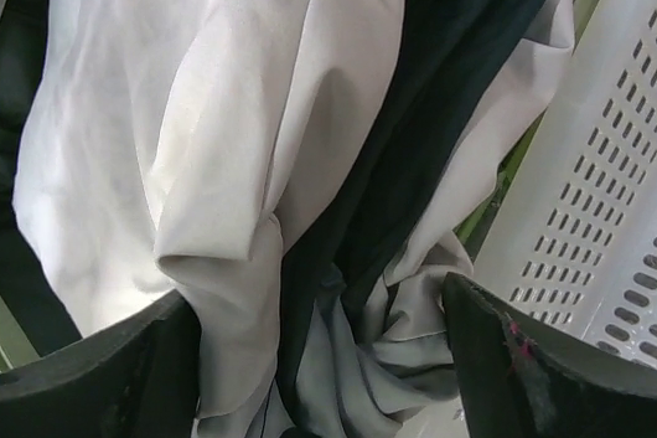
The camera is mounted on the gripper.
Looking down the gripper's axis, the fingertips are behind the dark cloth at (460, 36) by 3.5 centimetres.
The Euclidean distance from the gripper fingertips to the basket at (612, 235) is 14.7 centimetres.
The TCP must translate sideways to align with the dark cloth at (460, 36), by 3.4 centimetres to the right.
